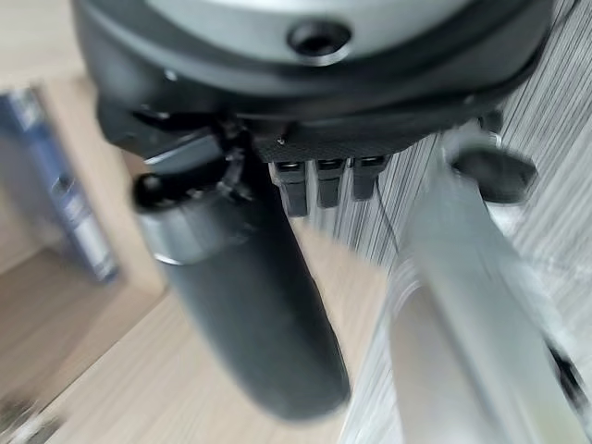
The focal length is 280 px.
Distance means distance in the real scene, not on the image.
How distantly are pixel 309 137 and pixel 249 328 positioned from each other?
0.154ft

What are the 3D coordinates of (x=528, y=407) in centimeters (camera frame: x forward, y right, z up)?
(10.7, 9.0, -6.8)

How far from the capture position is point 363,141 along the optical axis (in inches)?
2.62

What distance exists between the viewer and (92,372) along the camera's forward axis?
0.42 metres

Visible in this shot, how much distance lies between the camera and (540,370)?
115mm

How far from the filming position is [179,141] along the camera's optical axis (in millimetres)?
53

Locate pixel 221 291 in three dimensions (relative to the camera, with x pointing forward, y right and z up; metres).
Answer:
(0.062, -0.016, -0.014)

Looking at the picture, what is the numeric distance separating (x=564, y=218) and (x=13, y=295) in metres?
1.05

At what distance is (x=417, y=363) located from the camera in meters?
0.15

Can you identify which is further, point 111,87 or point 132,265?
point 132,265

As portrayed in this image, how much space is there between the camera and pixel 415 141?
74 millimetres

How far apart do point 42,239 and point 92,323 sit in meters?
0.18

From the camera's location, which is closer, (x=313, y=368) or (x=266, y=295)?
(x=266, y=295)

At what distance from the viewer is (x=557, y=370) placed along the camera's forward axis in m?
0.12

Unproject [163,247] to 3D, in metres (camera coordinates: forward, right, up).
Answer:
(0.058, -0.027, -0.003)

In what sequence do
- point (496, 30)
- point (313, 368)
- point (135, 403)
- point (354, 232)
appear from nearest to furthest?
point (496, 30)
point (313, 368)
point (135, 403)
point (354, 232)

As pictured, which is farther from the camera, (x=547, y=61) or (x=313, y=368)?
(x=547, y=61)

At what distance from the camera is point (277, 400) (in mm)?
89

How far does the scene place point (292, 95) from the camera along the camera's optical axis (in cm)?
4.7

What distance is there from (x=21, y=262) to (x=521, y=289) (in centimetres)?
78.7

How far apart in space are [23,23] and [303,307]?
0.28 meters

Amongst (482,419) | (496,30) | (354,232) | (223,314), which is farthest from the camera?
(354,232)
